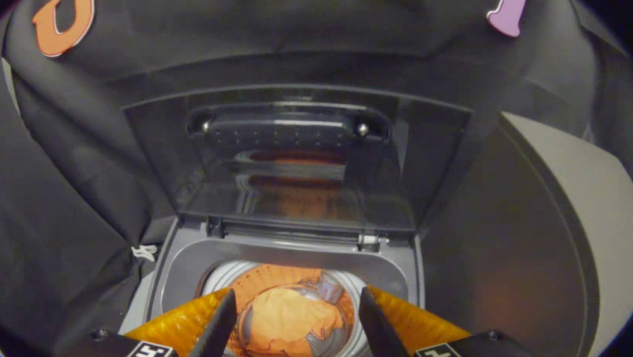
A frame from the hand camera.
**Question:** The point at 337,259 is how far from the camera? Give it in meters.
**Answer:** 0.320 m.

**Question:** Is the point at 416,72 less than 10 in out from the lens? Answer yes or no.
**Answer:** No.

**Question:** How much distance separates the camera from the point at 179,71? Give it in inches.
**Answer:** 17.1 in.

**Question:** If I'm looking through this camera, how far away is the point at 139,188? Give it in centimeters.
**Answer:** 74.8 cm.

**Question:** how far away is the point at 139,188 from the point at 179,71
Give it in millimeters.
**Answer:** 564 mm.

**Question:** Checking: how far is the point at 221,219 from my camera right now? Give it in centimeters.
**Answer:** 32.0 cm.

